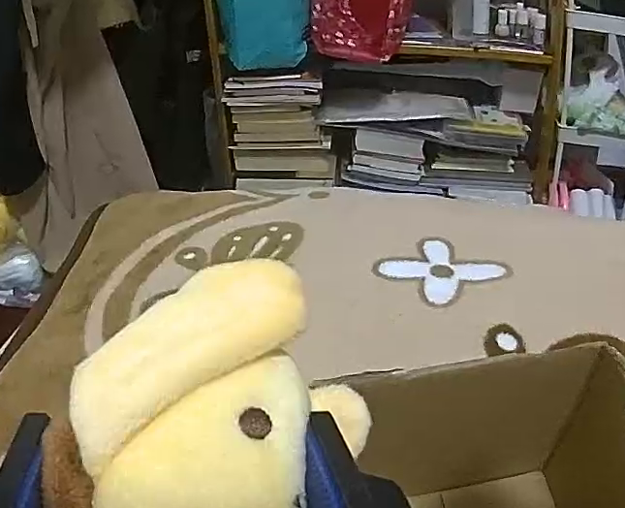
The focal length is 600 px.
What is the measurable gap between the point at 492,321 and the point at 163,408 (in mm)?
385

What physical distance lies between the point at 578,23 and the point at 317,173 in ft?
2.039

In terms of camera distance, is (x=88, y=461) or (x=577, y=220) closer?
(x=88, y=461)

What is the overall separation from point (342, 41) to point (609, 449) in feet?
2.956

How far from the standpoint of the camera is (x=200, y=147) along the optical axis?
1.232m

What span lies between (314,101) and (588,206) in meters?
0.637

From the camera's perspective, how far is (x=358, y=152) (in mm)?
1218

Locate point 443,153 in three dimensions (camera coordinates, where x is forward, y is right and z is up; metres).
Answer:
(1.236, 0.282, 0.209)

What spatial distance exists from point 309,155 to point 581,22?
618mm

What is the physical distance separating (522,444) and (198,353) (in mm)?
259

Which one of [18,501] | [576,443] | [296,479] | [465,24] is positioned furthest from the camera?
[465,24]

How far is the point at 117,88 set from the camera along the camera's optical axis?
3.467 ft

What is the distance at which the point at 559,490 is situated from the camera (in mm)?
310

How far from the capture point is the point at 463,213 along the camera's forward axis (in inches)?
23.13

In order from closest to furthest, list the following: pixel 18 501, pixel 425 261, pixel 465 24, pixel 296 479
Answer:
pixel 18 501 < pixel 296 479 < pixel 425 261 < pixel 465 24

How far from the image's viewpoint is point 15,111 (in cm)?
95.0

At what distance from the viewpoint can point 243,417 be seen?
10.4cm

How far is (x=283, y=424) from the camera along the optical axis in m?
0.108

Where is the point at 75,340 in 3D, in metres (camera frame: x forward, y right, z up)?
(0.455, -0.191, -0.071)

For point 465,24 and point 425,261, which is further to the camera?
point 465,24

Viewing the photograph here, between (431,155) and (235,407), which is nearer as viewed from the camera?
(235,407)

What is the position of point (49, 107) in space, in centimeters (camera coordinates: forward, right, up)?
(101.5, -48.0, 28.1)

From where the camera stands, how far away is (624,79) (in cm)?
123.4
